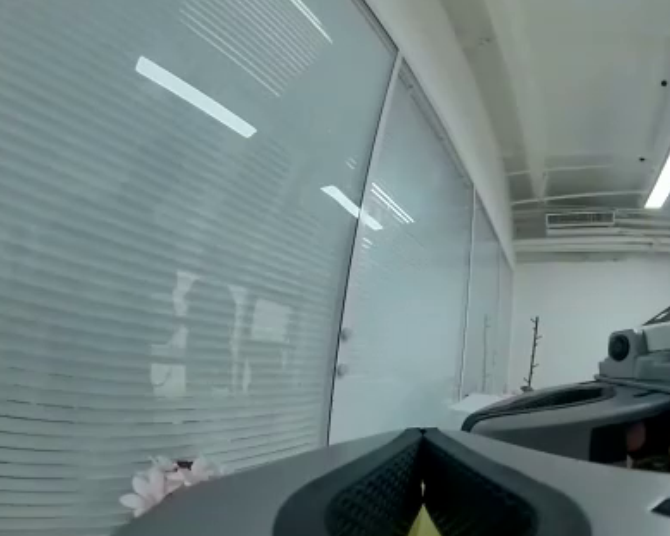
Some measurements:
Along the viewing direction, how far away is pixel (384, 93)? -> around 90.0 cm
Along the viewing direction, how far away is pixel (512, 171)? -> around 262.3 cm
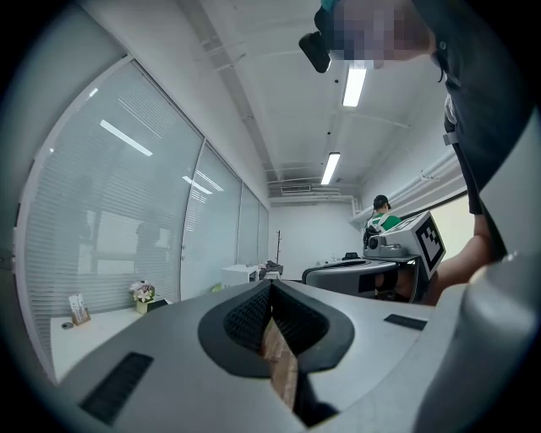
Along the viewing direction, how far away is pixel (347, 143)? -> around 228.4 cm
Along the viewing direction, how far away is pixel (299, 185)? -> around 375.0 cm
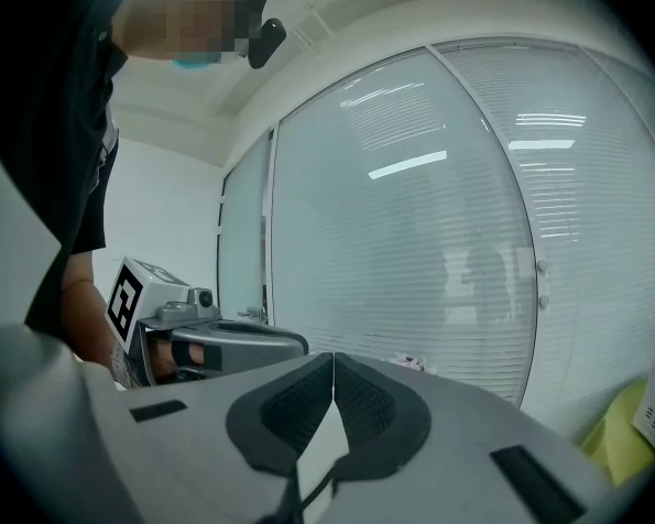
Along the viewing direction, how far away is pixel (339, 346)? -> around 63.3 cm
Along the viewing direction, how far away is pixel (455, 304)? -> around 41.3 cm
